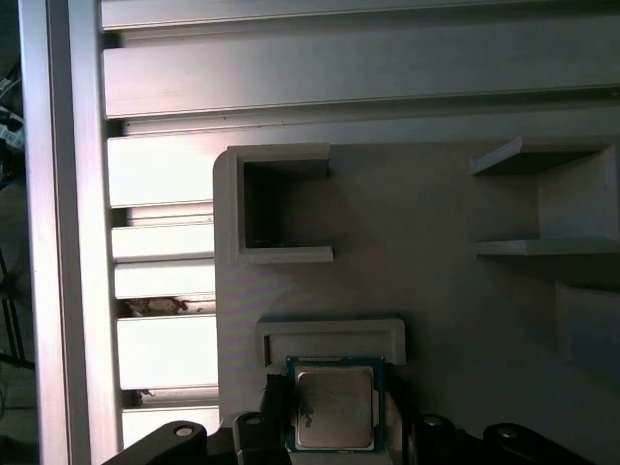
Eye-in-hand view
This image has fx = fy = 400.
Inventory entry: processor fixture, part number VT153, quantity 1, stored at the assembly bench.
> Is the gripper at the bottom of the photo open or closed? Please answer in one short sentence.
The gripper appears to be closed around an object.
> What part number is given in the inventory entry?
Part number VT153
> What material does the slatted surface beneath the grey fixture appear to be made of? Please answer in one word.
Metal
> distance camera point (507, 413)
(in centimetres)
16.1
> Is the grey holder at (526, 248) located more distant from the camera compared to point (286, 352)? Write 1 for yes and 0 for no.
0
> Between point (448, 190) and point (286, 352), what's the distance in centimetres?
9.3
> Measure how far point (87, 35) and the grey holder at (526, 248) are from each other. (in centimetres)
19.7
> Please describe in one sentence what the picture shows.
The picture shows a black gripper holding a square computer processor chip above a grey fixture with raised holders, which rests on a slatted metal surface.
